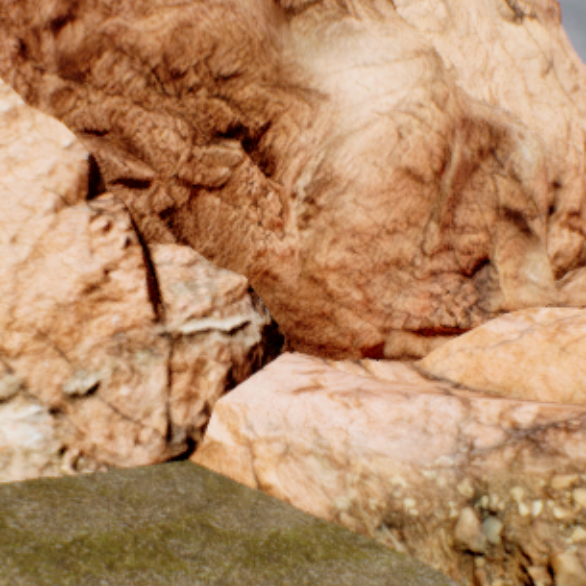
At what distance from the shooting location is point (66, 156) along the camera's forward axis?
1246 centimetres

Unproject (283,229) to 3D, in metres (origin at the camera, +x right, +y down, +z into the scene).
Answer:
(-0.25, -1.34, 13.21)

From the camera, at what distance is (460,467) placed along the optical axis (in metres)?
9.70

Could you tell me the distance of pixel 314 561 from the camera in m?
9.04

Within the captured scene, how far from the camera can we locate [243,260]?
13520mm

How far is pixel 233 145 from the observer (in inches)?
508

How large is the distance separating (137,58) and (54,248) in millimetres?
4384

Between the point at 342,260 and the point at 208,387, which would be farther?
the point at 342,260

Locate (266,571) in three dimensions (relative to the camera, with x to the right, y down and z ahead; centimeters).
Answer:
(-40, 392, 850)

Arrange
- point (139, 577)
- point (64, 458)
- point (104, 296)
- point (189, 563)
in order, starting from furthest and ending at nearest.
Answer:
point (104, 296) > point (64, 458) > point (189, 563) > point (139, 577)

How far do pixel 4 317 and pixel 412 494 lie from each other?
7492 millimetres

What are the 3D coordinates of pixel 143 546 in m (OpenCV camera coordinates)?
(-2.10, 3.51, 8.26)

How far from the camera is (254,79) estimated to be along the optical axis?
13.0 metres

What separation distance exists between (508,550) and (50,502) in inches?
263

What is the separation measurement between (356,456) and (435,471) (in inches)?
51.7

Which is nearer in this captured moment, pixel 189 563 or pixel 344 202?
pixel 189 563

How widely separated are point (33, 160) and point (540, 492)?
10822 millimetres

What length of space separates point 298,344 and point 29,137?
7426mm

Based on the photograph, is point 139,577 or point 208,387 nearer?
point 139,577

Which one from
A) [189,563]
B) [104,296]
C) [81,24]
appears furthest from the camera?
[81,24]

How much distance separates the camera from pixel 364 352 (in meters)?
14.6

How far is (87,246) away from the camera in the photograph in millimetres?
11618

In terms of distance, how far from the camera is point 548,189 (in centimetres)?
1682
